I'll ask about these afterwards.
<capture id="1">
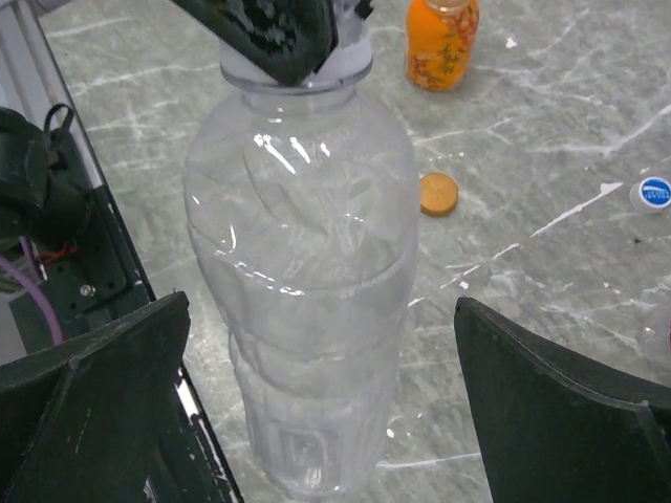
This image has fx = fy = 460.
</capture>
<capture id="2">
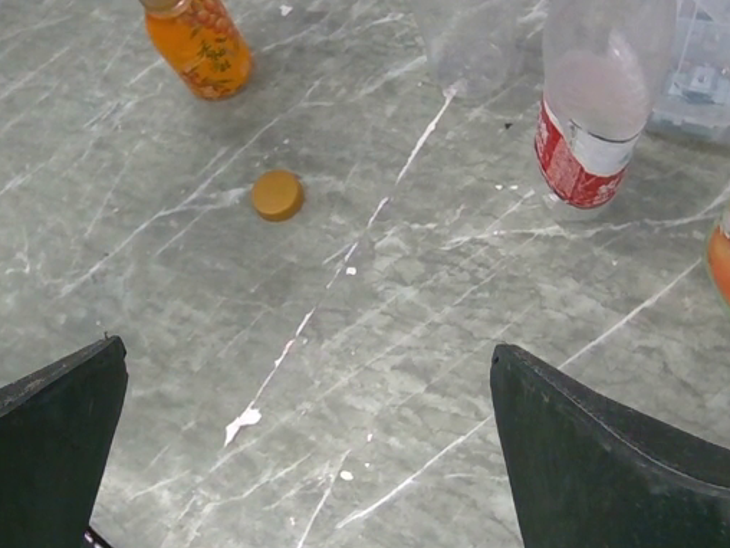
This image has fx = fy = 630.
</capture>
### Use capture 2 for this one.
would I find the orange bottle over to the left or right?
Left.

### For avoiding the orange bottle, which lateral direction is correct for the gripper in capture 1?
Left.

